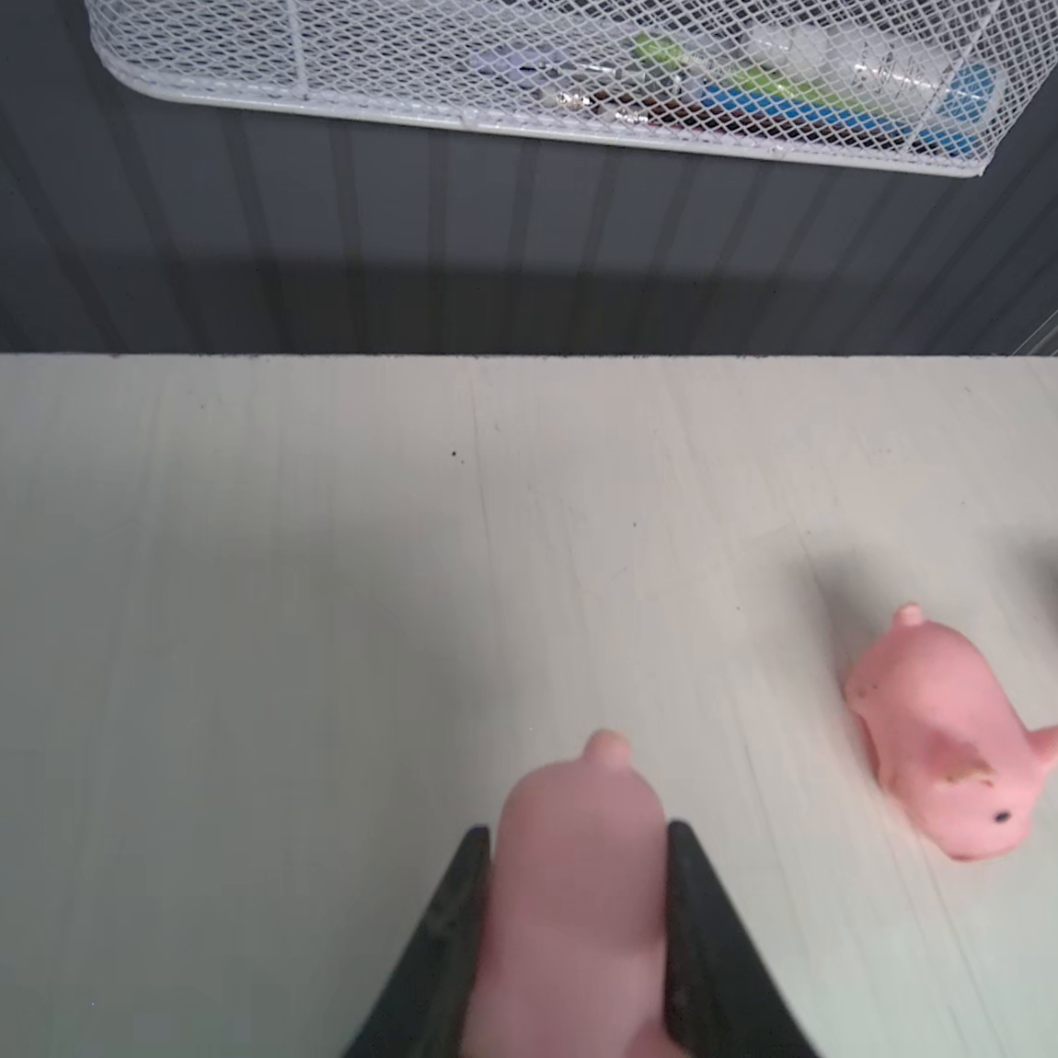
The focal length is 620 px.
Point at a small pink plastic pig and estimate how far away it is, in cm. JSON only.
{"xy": [964, 764], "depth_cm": 12.5}
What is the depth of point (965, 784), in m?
0.125
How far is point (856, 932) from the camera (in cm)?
12.8
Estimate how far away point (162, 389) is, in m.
0.161
